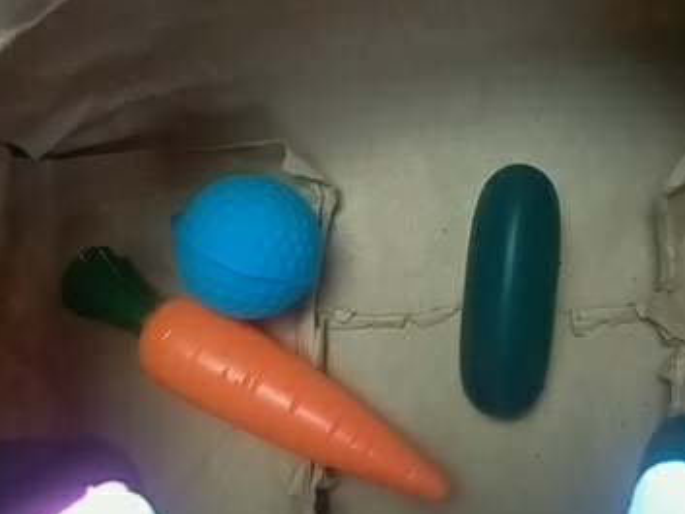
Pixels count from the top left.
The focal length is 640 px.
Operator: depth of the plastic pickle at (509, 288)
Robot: 0.175 m
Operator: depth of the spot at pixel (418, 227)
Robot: 0.196 m
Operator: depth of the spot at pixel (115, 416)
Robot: 0.204 m
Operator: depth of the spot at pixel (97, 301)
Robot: 0.200 m
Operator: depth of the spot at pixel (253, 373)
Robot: 0.179 m
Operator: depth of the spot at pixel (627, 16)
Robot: 0.181 m
